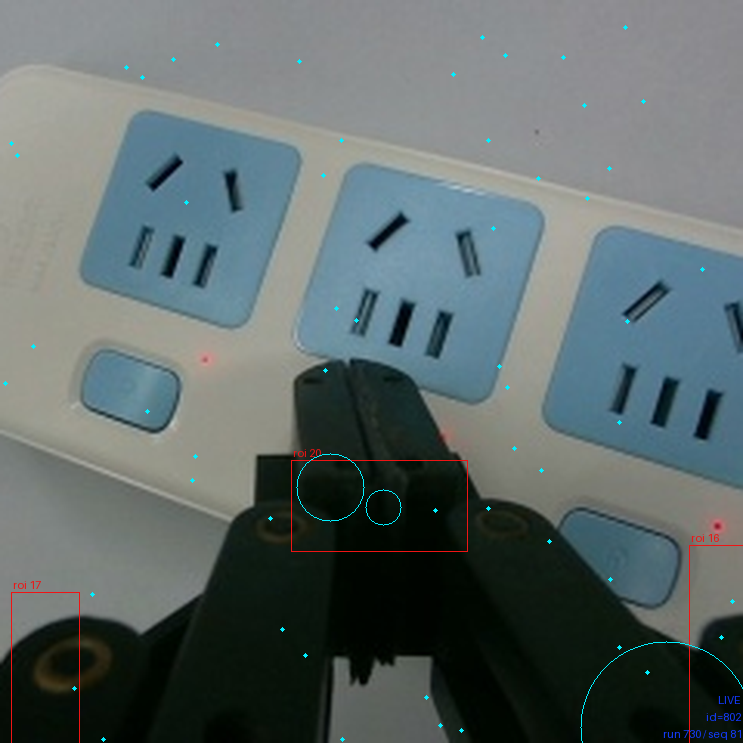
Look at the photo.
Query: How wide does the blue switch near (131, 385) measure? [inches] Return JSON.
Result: {"result_in": 0.4}
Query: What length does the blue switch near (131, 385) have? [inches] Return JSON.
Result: {"result_in": 0.7}
